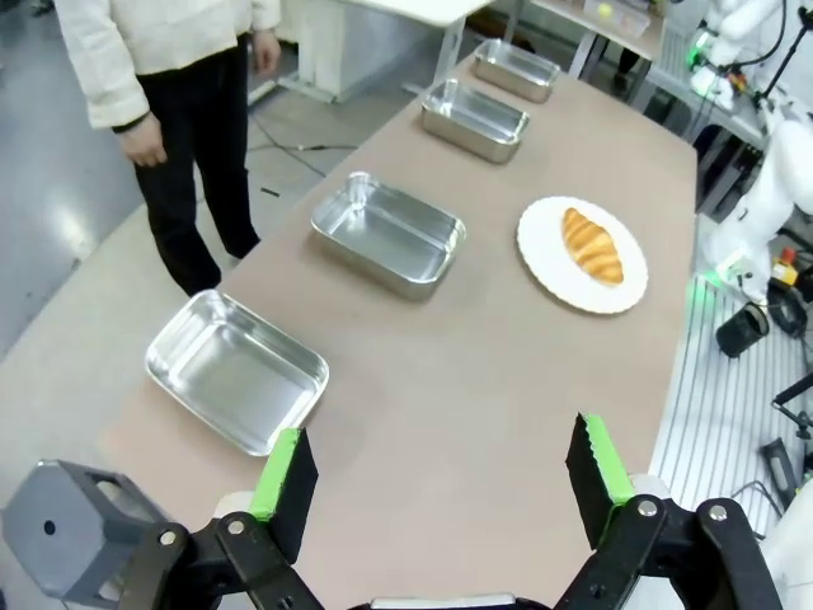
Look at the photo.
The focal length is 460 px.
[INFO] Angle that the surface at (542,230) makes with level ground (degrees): 8
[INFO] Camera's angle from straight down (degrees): 33
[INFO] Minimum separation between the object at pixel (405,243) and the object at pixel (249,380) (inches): 5.0
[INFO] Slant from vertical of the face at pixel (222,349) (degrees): 85
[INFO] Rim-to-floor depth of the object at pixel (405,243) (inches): 1.8
